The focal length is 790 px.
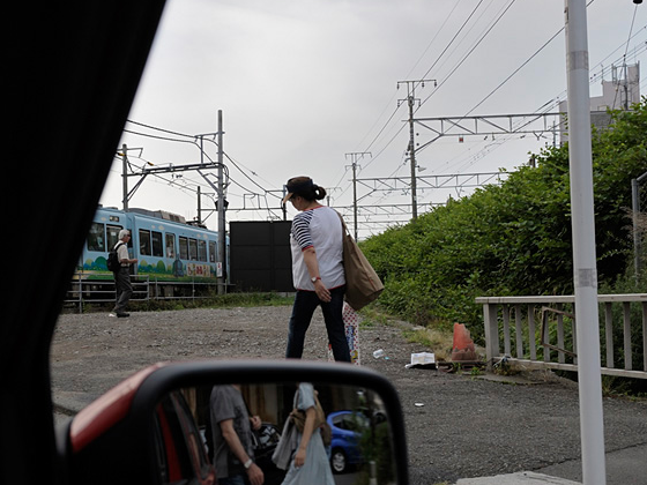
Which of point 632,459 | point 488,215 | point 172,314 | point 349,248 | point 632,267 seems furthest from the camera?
point 172,314

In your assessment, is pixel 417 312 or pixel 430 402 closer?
pixel 430 402

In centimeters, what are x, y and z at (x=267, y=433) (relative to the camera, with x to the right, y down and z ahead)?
(-9, 30, 120)

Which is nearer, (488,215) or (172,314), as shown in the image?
(488,215)

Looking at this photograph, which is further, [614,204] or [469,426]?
[614,204]

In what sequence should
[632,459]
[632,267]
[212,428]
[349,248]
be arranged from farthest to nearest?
1. [632,267]
2. [349,248]
3. [632,459]
4. [212,428]

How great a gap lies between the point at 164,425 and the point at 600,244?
12.7 meters

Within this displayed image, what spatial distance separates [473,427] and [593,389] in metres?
3.28

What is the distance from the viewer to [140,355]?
9.51 m

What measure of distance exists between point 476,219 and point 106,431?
1519cm

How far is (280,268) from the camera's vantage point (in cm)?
3390

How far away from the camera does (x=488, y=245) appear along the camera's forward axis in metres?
14.7

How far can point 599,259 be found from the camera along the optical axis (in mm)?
12899

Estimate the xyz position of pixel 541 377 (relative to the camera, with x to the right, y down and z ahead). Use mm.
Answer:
(2310, 1446, 8647)

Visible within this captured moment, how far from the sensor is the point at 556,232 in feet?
42.6

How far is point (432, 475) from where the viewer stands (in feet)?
15.3

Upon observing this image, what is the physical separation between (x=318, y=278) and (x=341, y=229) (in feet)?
1.65

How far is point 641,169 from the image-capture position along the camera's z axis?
12415 mm

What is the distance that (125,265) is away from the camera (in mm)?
15861

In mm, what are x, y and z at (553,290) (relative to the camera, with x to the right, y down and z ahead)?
(3537, 752, 12571)

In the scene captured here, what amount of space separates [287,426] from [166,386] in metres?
0.26

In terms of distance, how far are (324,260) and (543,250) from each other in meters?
7.37

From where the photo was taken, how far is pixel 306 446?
4.24 feet
